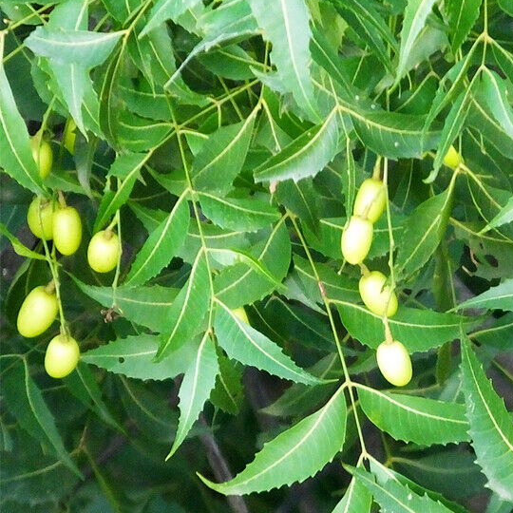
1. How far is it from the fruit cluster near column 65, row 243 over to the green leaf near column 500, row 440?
6.2 inches
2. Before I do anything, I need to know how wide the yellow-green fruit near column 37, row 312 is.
0.5 inches
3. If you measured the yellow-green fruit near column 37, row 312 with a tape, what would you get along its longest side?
0.7 inches
